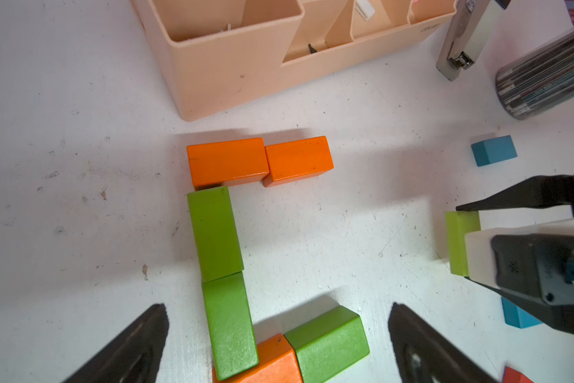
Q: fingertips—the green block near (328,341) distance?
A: 10.7 cm.
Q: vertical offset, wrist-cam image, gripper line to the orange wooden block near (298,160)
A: Up: 2.1 cm.
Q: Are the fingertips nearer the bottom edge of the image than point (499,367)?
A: No.
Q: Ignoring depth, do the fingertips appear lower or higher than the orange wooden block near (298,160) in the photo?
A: Lower.
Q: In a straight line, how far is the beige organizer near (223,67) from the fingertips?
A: 13.6 cm.
